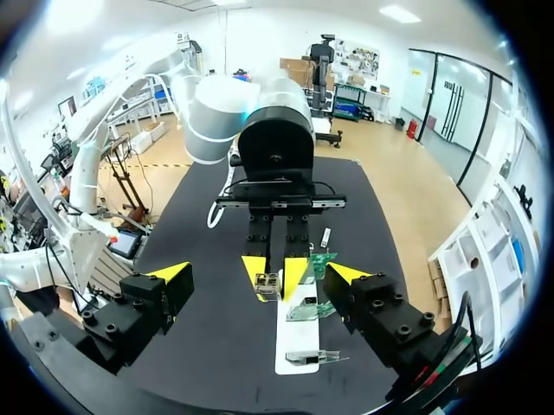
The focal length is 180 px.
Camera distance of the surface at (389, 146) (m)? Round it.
2.5 metres
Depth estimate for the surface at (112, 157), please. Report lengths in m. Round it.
2.1 metres
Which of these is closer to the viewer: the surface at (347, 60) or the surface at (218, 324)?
The surface at (218, 324)
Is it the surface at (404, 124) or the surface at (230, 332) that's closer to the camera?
The surface at (230, 332)
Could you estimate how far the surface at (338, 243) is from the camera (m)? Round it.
0.4 metres
